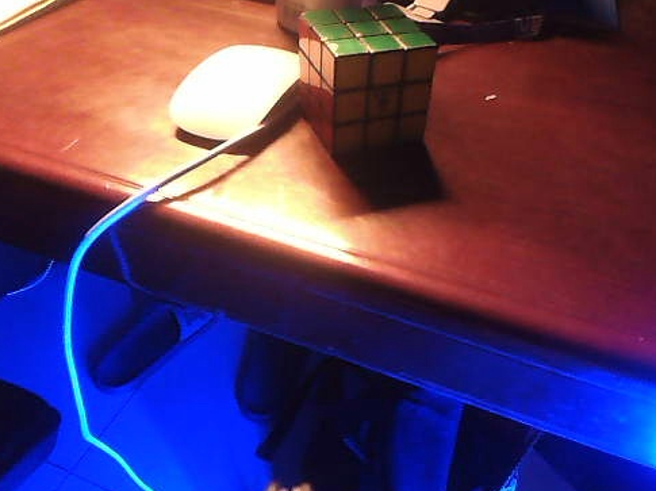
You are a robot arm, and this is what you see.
**If you subtract the horizontal image position of the cube at x=367, y=58 from that of the white mouse at x=222, y=102, measured from the left edge, is the result positive?**
no

**If a robot mixed up left and right and fetched what it thought was the left one of the cube at x=367, y=58 and the white mouse at x=222, y=102 in this image, which would it bring, the cube at x=367, y=58 or the white mouse at x=222, y=102?**
the cube

